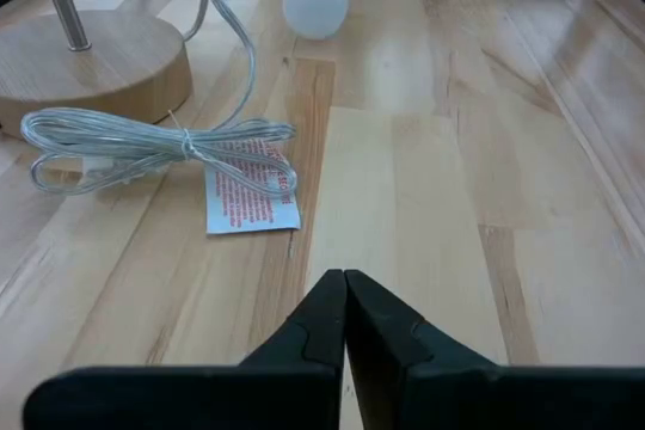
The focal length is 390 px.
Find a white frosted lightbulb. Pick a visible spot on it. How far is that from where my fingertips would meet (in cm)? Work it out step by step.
Where the fingertips would meet: at (345, 286), depth ≈ 11.0 cm
White frosted lightbulb: at (303, 18), depth ≈ 33.5 cm
Ahead = object depth - fingertip depth = 33.5 - 11.0 = 22.5 cm
Right of the fingertips ≈ -1.5 cm
Down from the fingertips ≈ -19.3 cm
Total distance = √(ahead² + right² + down²) = √(22.5² + (-1.5)² + (-19.3)²) = 29.7 cm
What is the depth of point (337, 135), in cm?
26.4
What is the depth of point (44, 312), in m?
0.169
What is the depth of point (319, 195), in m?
0.226
